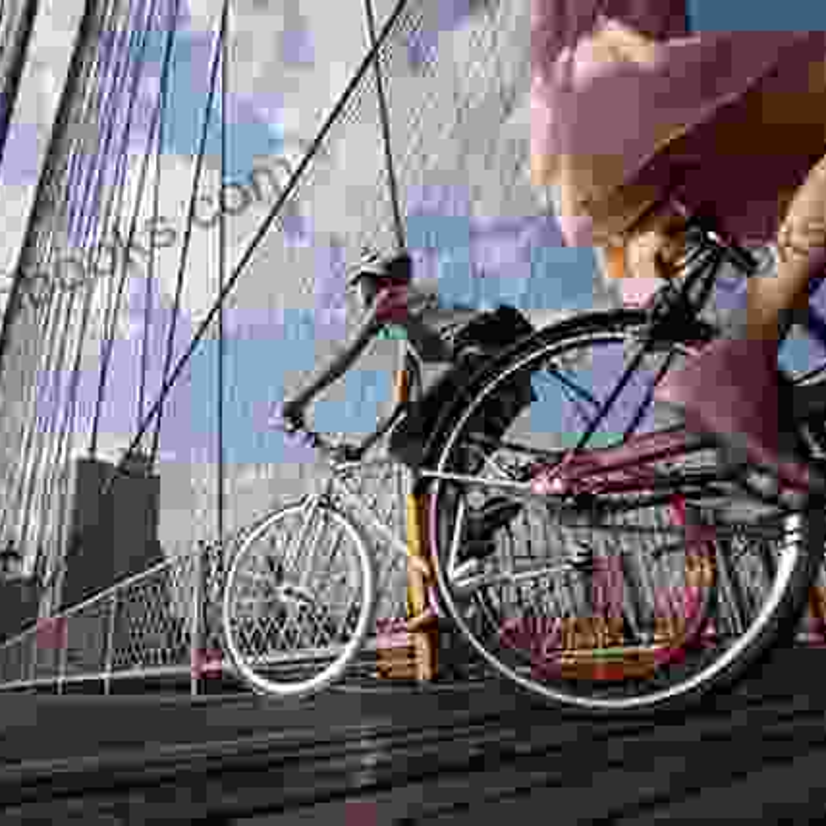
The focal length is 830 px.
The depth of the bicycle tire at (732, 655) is 1.2 m.
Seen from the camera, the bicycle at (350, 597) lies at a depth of 2.5 m.
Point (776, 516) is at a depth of 1.2 m.
